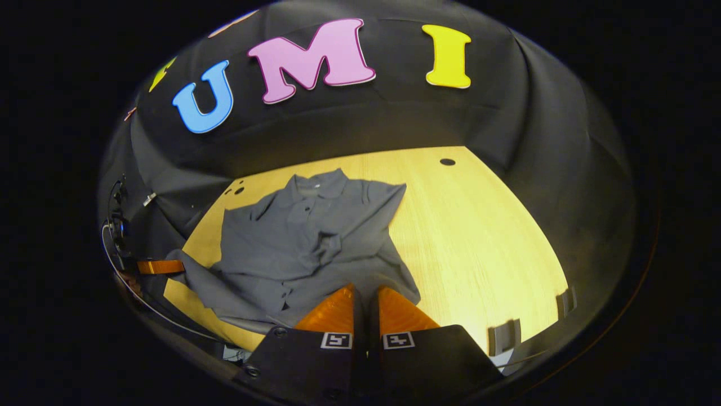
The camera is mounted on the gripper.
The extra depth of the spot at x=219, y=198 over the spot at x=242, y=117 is 19.1 centimeters.
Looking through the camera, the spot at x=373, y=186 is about 42.9 centimeters away.
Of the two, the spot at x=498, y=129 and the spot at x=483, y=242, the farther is the spot at x=498, y=129.
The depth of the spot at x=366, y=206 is 38.5 centimeters.
